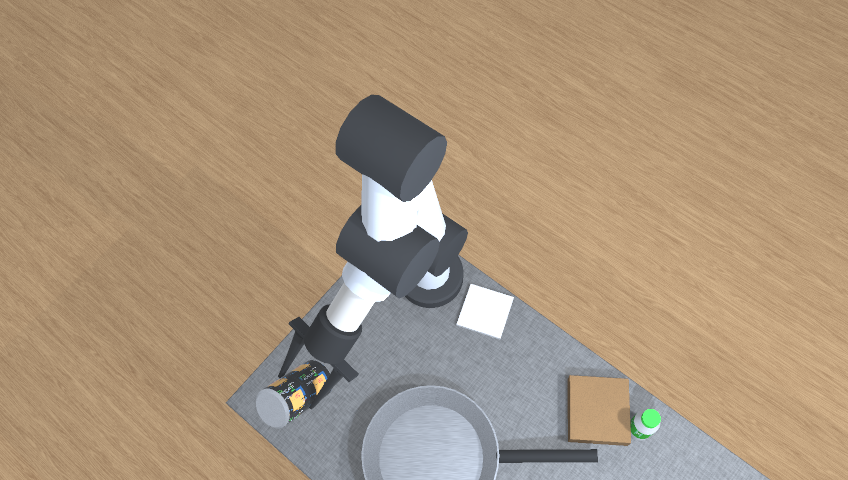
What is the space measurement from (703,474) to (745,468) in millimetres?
75

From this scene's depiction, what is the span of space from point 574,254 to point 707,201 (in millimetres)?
486

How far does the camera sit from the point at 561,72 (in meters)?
2.725

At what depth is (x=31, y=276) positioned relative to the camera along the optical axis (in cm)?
247.9

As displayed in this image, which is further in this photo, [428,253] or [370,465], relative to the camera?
[370,465]

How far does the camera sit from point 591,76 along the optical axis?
271.2cm

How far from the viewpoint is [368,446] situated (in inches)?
52.45

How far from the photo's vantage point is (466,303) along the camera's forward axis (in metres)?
1.463

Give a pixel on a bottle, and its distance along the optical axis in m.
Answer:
(645,424), 1.272 m

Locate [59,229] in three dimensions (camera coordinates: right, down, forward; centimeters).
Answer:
(-123.1, -3.5, 254.7)

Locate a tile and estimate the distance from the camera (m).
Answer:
(485, 311), 1.454 m

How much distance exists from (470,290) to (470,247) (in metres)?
0.985

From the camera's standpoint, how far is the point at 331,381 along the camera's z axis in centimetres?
114.8

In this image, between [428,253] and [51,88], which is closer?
[428,253]

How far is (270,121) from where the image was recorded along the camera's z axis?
2691 millimetres

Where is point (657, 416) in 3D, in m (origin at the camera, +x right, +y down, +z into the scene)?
(0.394, 0.298, 1.273)

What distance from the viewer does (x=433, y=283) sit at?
1422 mm

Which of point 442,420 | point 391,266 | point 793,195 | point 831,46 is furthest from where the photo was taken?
point 831,46

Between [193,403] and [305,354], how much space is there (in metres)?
0.999
